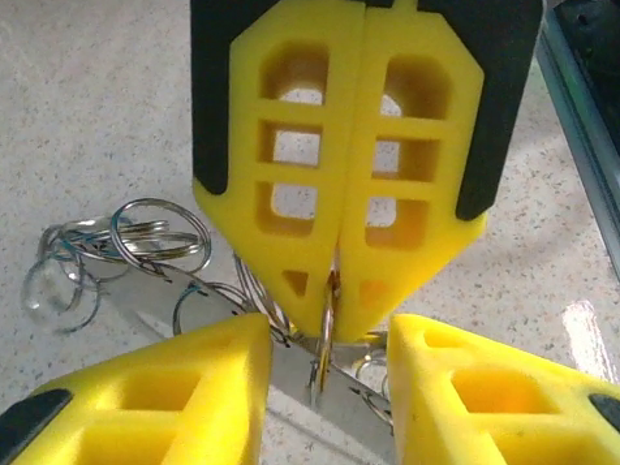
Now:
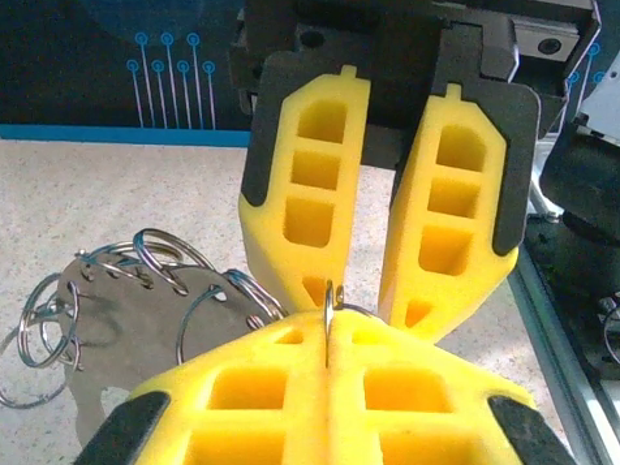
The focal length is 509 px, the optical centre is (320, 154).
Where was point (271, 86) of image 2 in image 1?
moved
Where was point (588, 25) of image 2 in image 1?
moved
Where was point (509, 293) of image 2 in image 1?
[543, 85]
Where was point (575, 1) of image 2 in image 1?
moved
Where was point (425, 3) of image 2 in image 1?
out of view
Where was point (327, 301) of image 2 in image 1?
moved
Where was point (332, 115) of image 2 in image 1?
moved
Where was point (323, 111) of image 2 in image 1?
moved
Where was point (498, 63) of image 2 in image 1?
moved
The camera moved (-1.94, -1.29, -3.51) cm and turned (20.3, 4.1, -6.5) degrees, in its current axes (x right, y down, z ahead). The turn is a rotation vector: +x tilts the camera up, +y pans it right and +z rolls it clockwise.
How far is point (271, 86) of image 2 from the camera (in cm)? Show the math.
In image 1: it moved, so can't triangulate
Estimated depth ≈ 12.0 cm
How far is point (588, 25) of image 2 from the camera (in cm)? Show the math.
In image 1: it moved, so can't triangulate
Estimated depth ≈ 13.6 cm
